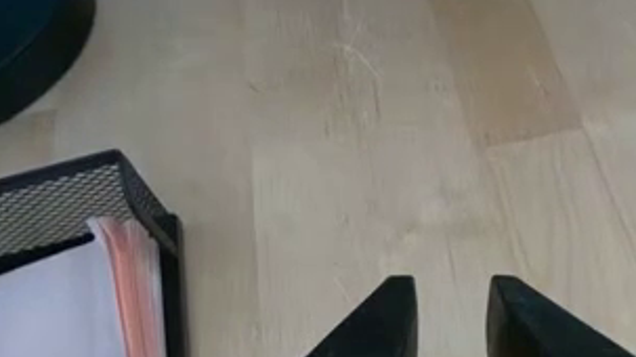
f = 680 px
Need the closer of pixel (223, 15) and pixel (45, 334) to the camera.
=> pixel (45, 334)
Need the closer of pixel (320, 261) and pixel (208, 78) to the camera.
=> pixel (320, 261)
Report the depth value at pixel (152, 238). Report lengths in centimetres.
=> 26.3
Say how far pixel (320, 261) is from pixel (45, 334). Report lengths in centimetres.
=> 10.4
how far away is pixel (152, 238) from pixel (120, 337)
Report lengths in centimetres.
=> 4.1
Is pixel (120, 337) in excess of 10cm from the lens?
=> Yes
